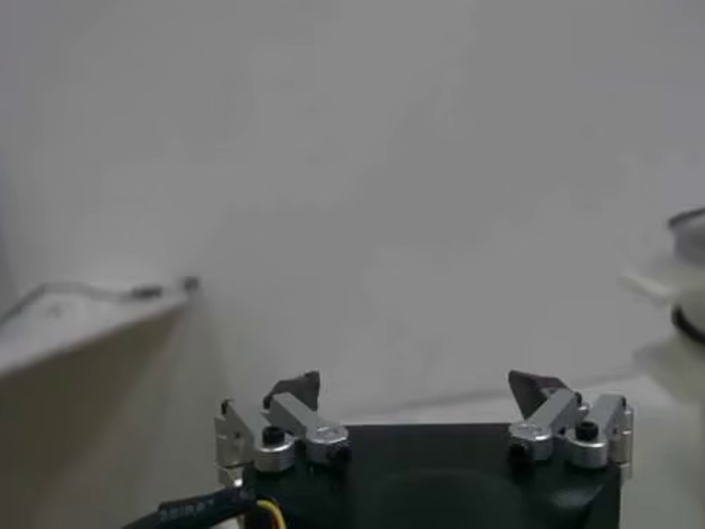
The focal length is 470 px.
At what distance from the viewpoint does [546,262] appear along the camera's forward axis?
0.58 m

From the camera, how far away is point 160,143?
2.114 ft

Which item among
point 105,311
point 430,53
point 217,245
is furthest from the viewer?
point 217,245

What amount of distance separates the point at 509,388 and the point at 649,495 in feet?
0.83

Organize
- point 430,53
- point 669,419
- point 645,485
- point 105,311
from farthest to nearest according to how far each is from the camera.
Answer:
point 430,53 > point 105,311 > point 669,419 > point 645,485

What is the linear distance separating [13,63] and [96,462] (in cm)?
55.7

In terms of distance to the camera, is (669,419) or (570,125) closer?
(669,419)

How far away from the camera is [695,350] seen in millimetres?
272

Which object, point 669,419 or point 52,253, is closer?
point 669,419

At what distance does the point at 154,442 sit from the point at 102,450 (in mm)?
79

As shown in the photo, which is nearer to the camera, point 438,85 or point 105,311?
point 105,311

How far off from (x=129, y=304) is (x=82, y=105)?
0.29 metres

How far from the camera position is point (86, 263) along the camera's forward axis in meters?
0.68

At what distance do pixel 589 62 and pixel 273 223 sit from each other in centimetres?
44.4

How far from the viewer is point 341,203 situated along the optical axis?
0.62 metres

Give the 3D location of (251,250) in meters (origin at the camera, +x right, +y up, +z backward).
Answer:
(-0.132, 0.018, -0.639)

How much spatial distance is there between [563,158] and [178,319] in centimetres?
54.8

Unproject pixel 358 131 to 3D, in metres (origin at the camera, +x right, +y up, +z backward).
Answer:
(0.008, 0.169, -0.604)

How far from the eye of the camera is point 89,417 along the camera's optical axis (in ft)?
2.28

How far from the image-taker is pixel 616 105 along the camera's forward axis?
552 millimetres

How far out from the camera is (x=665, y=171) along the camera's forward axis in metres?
0.55

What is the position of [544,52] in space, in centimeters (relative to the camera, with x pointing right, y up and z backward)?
(23.6, 25.9, -56.0)

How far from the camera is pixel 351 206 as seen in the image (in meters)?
0.61
